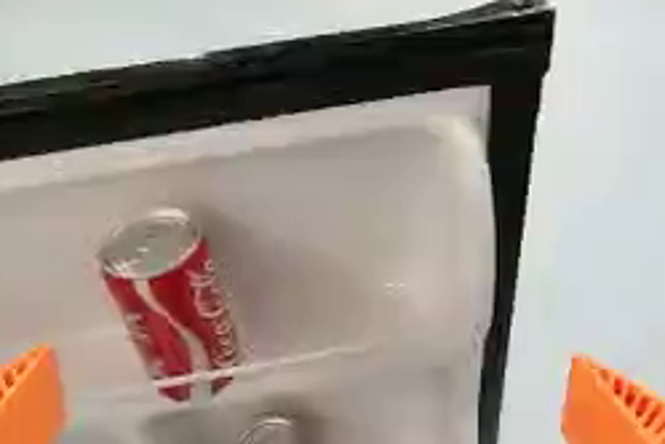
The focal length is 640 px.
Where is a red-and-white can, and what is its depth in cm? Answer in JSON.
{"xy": [161, 271], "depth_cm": 31.0}
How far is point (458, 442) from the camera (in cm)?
45.5
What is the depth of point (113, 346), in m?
0.399
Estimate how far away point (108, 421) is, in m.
0.380
